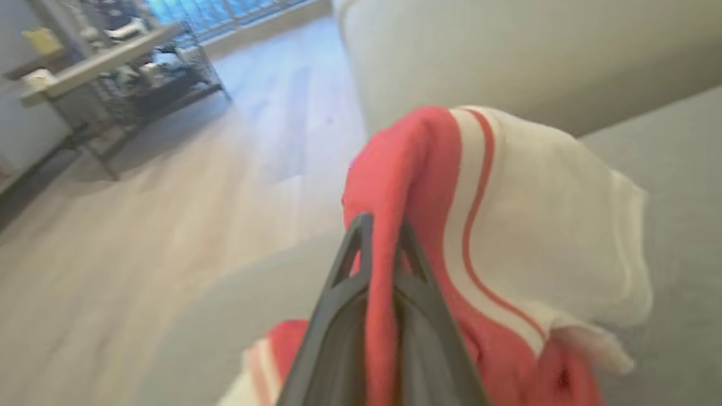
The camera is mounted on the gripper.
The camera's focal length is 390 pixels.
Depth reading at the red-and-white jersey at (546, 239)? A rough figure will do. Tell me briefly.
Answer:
It's roughly 5 inches from the lens.
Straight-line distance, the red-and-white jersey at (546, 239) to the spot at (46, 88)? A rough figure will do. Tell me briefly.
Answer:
Straight line: 79 inches.
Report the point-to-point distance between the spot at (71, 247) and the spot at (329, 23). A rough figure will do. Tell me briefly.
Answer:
~93 inches
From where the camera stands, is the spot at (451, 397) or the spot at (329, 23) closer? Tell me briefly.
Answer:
The spot at (451, 397), by the look of it.
